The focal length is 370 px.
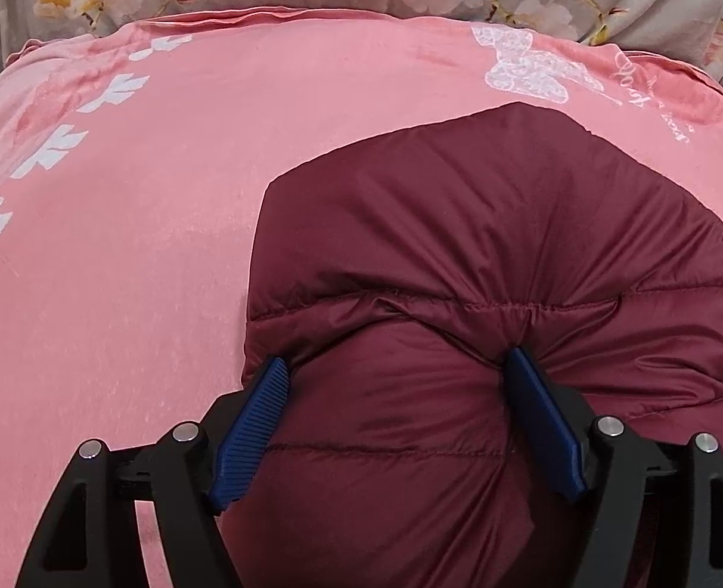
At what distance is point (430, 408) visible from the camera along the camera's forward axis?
99 mm

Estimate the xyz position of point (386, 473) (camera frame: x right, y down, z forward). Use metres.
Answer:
(0.006, 0.049, 0.092)

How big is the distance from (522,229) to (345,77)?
0.33 metres

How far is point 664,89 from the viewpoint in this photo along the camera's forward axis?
1.348 feet

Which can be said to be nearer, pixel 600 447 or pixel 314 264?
pixel 600 447

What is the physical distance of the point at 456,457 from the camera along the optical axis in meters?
0.09

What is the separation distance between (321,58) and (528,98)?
251 mm

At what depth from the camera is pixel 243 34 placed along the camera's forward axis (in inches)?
17.58

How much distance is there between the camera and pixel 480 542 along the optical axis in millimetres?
78

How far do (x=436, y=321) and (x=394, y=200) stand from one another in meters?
0.04

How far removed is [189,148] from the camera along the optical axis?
0.28m

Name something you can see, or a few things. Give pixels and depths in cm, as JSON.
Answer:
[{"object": "jacket", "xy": [489, 288], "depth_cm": 10.8}]

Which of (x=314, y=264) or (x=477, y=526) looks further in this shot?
(x=314, y=264)

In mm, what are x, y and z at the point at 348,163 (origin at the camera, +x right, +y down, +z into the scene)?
(-5, -46, 126)

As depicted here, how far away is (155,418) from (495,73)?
477 millimetres

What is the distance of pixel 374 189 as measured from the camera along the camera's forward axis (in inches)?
4.57

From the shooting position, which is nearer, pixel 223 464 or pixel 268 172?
pixel 223 464

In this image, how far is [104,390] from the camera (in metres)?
0.15
